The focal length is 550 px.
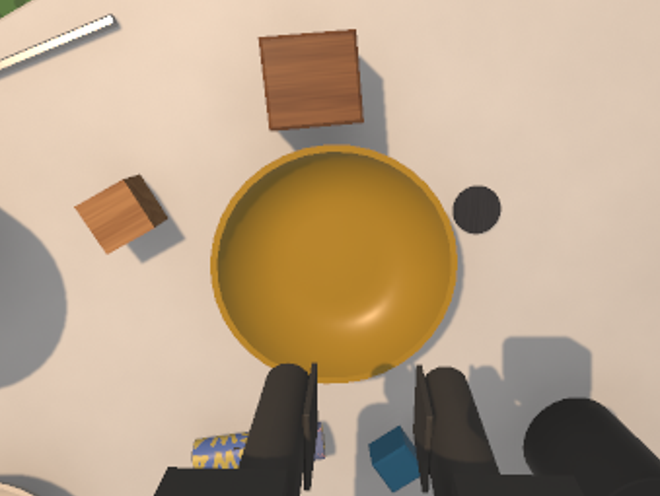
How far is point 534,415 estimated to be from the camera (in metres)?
0.294

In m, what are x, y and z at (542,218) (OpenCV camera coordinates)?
(0.106, -0.015, 0.270)

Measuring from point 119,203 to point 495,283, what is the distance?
0.598 feet

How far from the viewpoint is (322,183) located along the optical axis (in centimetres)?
25.4

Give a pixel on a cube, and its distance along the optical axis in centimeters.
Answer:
[121,212], 23.7 centimeters

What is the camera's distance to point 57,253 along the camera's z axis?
0.868ft

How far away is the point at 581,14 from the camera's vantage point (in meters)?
0.248

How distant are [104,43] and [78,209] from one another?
0.245 feet

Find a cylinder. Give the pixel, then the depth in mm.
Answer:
(604, 461), 241 mm

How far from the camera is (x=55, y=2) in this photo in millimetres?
240

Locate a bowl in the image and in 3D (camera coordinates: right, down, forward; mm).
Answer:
[333,263], at (2, 7, 267)

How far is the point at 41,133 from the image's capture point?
0.827ft

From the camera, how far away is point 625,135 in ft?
0.859

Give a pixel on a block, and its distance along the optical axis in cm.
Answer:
[312, 80], 20.9 cm

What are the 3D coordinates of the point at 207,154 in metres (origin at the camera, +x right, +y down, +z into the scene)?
(-0.057, -0.044, 0.257)

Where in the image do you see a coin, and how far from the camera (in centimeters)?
(476, 209), 26.5 centimeters

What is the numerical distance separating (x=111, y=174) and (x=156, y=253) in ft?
0.138

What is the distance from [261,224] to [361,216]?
0.047 meters

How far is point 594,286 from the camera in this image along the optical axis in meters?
0.279
